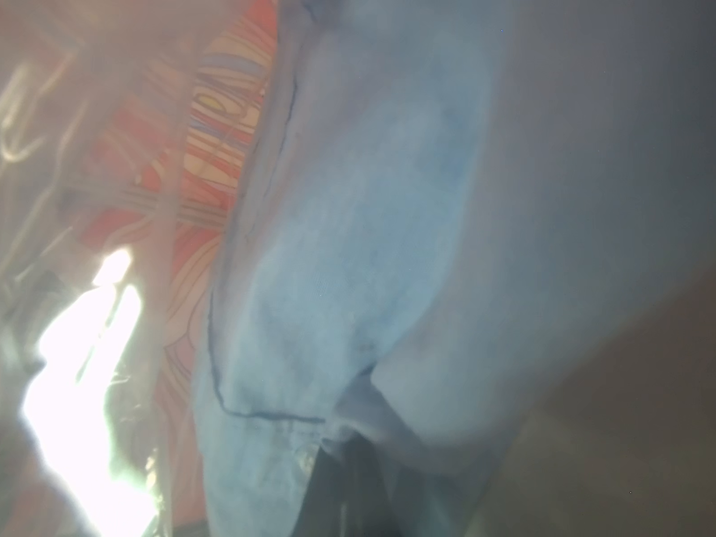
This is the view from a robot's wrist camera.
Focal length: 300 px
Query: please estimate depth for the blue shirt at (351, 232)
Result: Depth: 7.5 cm.
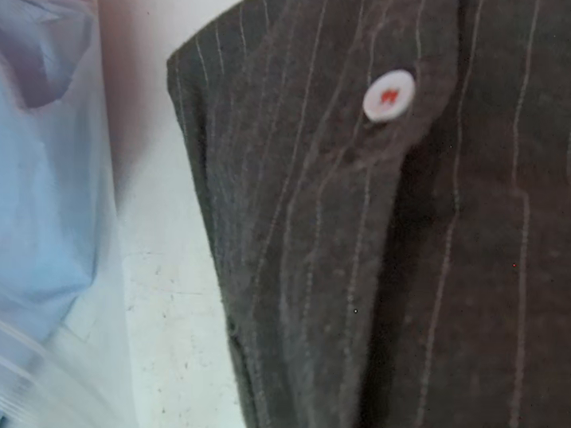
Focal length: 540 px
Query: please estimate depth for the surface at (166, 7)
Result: Depth: 28.1 cm.
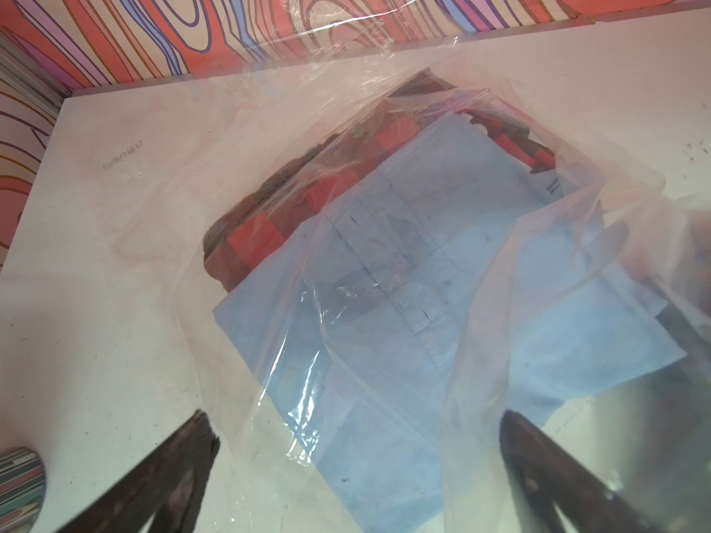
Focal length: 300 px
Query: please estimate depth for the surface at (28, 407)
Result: Depth: 31.2 cm.
